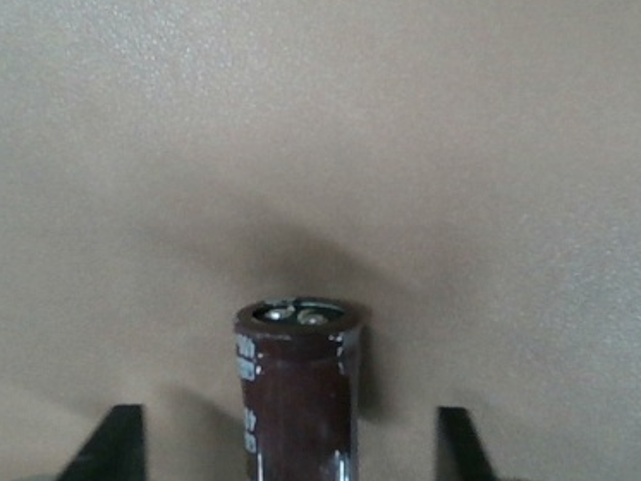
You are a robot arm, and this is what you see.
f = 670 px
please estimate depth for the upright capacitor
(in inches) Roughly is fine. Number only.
6
